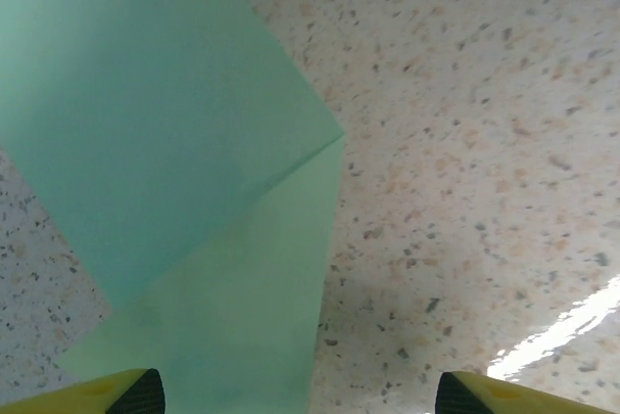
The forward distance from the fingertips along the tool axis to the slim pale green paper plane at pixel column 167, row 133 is 7.2 centimetres.
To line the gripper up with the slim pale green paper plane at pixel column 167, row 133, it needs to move 4.6 centimetres left.
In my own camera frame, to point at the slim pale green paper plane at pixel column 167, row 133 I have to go up.
